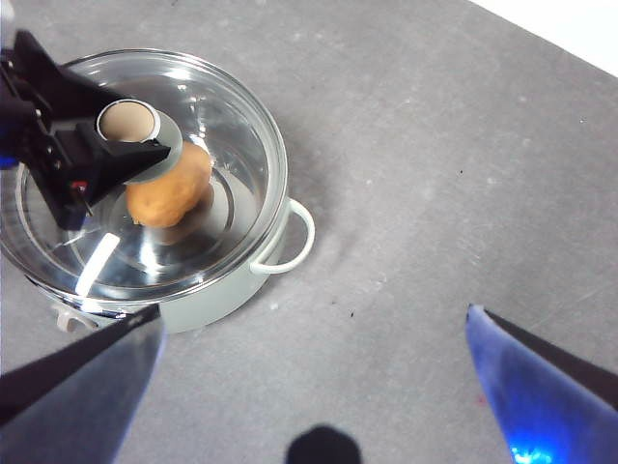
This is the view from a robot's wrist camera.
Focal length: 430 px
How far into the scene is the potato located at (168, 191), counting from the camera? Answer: Looks like 40.1 cm.
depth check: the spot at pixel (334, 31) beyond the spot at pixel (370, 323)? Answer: Yep.
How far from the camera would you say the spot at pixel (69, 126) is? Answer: That's 31.5 cm.
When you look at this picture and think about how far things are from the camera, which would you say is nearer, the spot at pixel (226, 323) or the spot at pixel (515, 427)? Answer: The spot at pixel (515, 427) is nearer the lens.
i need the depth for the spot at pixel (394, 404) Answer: About 44.7 cm from the camera.
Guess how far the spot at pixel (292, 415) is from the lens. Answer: Close to 43.4 cm.
